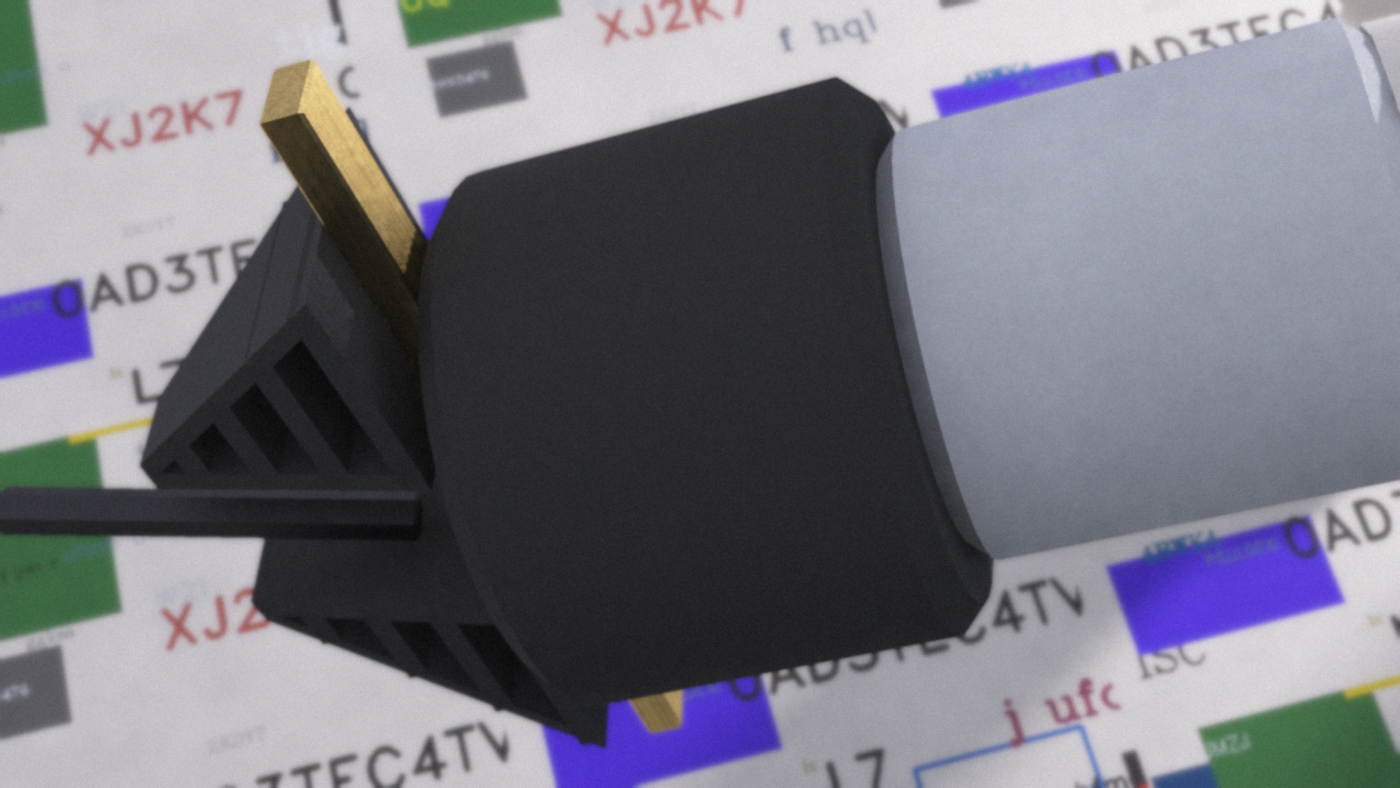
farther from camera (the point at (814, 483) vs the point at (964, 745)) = The point at (964, 745).
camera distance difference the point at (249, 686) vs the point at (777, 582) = 43.2 cm.
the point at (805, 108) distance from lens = 25.6 cm.
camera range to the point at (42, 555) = 70.0 cm.
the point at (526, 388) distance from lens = 24.8 cm.
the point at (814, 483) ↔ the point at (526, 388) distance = 3.7 cm.
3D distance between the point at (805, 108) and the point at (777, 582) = 6.0 cm.
